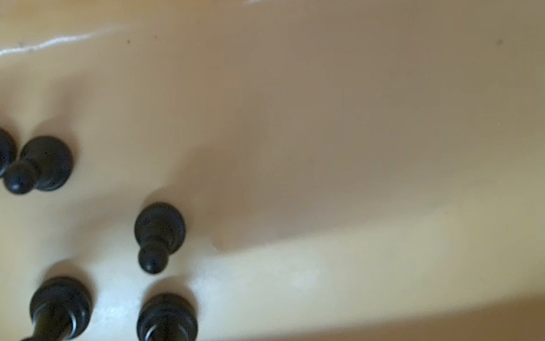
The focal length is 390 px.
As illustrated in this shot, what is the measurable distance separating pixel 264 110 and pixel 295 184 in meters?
0.023

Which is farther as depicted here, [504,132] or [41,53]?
[504,132]

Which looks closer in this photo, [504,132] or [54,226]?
[54,226]

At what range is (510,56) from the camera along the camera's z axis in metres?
0.124

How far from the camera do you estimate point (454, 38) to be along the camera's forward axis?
0.120 meters

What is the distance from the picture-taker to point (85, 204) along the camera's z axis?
110 millimetres

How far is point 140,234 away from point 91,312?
0.034 m

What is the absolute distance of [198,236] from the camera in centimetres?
12.0

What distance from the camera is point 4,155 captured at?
0.097 metres

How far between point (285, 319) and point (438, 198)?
5.9 cm

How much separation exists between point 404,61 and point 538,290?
8.2 centimetres

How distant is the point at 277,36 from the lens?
110 millimetres

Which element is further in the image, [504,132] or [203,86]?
[504,132]

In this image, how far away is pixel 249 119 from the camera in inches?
4.49

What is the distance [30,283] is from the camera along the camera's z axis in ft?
0.371

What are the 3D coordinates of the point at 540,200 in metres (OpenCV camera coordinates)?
(0.076, 0.008, 0.138)

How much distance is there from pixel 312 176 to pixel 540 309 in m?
0.084

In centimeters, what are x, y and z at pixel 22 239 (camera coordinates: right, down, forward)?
(-8.0, 2.1, 10.9)

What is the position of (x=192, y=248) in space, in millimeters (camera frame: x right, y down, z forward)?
(-26, 23, 121)

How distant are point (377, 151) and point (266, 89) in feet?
0.122

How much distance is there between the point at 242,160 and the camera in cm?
11.7
